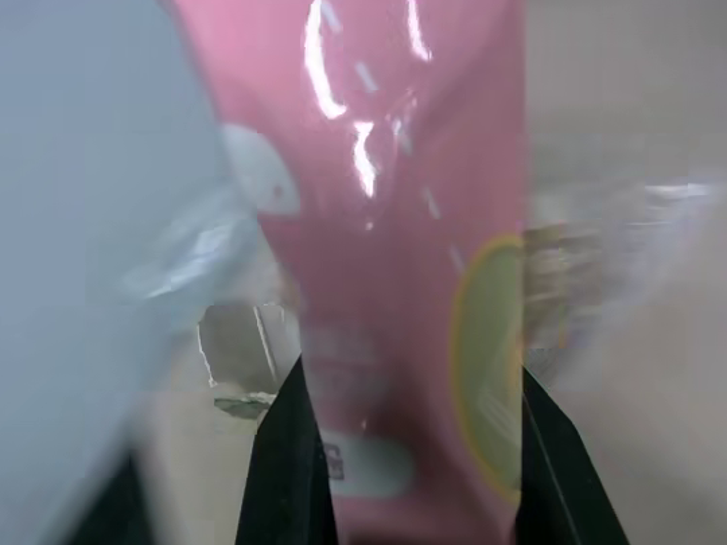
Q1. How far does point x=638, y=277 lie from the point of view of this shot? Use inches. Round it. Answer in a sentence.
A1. From where the picture was taken, point x=638, y=277 is about 10 in away.

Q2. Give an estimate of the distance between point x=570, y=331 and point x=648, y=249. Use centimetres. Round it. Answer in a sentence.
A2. distance from point x=570, y=331 to point x=648, y=249 is roughly 6 cm

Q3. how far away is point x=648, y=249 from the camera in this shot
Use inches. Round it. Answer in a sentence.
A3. In camera coordinates, point x=648, y=249 has a depth of 10 in.

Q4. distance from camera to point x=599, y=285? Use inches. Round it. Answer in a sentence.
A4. Looking through the camera, point x=599, y=285 is about 10 in away.

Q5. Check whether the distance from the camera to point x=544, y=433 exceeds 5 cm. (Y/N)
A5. Y

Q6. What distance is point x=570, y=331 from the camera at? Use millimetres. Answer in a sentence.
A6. The range from the camera to point x=570, y=331 is 249 mm.

